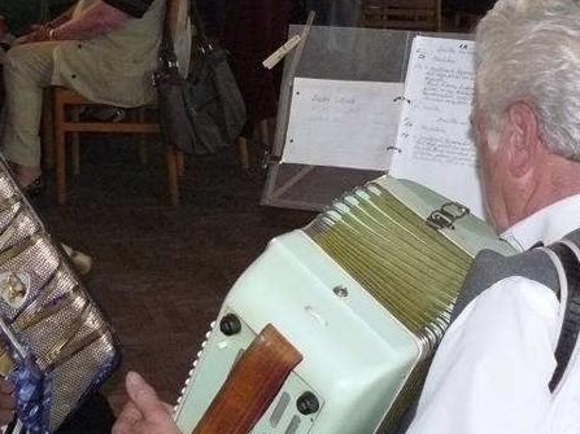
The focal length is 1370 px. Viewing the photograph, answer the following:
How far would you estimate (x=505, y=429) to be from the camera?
1264mm

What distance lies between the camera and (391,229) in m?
1.60

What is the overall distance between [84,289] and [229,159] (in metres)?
3.41

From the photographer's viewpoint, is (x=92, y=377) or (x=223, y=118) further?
(x=223, y=118)

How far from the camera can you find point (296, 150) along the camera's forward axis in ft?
8.31

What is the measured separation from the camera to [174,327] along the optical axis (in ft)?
12.4

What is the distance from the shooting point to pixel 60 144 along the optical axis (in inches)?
187

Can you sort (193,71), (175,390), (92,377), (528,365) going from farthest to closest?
(193,71)
(175,390)
(92,377)
(528,365)

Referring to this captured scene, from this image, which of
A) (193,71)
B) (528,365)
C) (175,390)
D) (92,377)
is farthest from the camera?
(193,71)

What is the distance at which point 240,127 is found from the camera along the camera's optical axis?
15.1 ft

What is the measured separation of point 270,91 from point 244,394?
12.1ft

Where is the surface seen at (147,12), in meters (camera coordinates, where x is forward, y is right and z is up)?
(4.55, -0.48, 0.69)

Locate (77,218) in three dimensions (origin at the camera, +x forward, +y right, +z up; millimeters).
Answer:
(4697, -732, -6)

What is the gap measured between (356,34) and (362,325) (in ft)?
3.94

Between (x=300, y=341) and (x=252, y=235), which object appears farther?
(x=252, y=235)

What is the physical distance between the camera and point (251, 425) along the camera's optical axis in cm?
133

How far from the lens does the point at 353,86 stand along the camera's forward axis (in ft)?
8.19

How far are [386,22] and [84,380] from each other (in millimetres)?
4586

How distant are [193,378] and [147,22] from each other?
3.22 meters

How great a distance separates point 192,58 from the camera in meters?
4.54

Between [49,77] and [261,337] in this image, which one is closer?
[261,337]

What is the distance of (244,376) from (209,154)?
3474mm

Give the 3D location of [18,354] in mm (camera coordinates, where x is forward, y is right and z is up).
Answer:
(1864, -370, -188)
